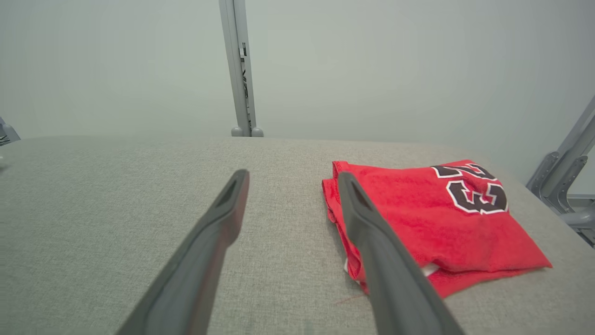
[request] Need depth of the spot at x=80, y=13 from the camera. I need it in centimetres. Return JSON.
[reply] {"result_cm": 60.6}
[request] If I'm looking through this camera, how far away is the spot at x=445, y=30? I need it in centimetres. Return JSON.
[reply] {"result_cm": 55.9}
[request] Out of the spot at x=300, y=100 and the spot at x=56, y=184, which one is the farther away? Return JSON.
[reply] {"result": "spot at x=300, y=100"}
[request] how far is the spot at x=321, y=23 from the spot at x=297, y=113 in real life
I need it in centimetres. Return JSON.
[reply] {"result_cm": 25.2}
[request] For this image, determine the depth of the spot at x=96, y=186. I need it in centimetres. Return JSON.
[reply] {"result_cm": 31.5}
[request] camera to the spot at x=297, y=113 distance pls
I need it in centimetres. Return JSON.
[reply] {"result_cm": 72.6}
